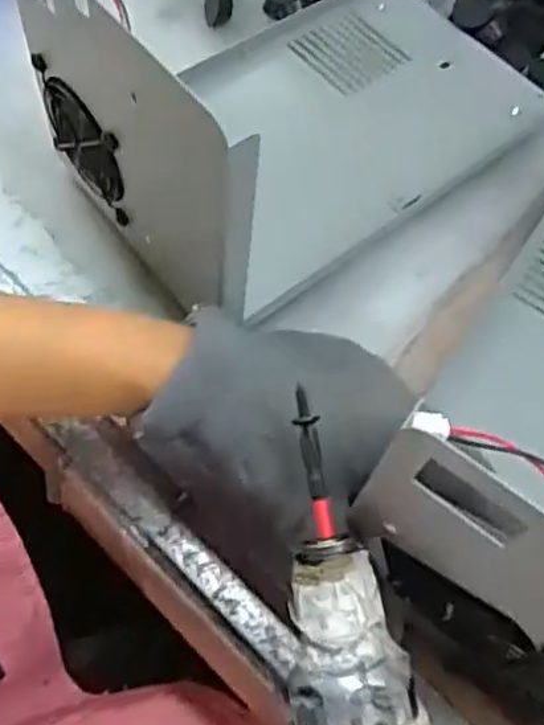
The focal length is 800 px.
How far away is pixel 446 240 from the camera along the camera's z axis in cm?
44.5

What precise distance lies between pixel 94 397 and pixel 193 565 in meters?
0.101

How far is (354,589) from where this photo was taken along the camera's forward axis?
26.1 cm

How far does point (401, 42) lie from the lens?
501 millimetres

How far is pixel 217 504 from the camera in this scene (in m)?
0.373

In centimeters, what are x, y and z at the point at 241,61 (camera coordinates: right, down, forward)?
(-1.9, -19.3, 48.2)

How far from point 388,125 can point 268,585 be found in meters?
0.271

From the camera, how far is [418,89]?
1.596 feet

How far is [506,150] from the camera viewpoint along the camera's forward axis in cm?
46.5

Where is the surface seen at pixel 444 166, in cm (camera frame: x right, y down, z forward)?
(10.1, -11.8, 45.9)

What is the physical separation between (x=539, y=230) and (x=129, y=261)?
0.226 m

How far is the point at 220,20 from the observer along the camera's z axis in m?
0.520

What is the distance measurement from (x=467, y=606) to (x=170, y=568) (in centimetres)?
13.6

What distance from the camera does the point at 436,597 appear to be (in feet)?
0.985

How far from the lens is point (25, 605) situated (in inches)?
19.98

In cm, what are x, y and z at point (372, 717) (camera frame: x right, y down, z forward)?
(2.8, 9.8, 25.2)
